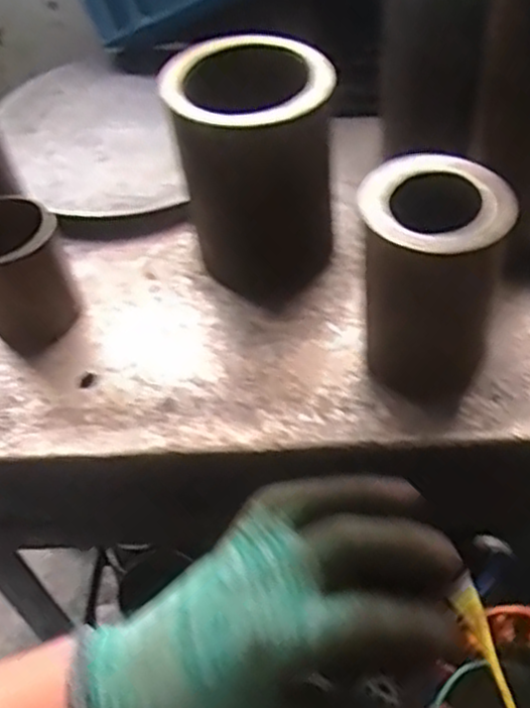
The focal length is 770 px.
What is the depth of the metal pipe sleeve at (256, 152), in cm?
57.8
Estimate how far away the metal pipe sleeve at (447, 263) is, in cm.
50.9
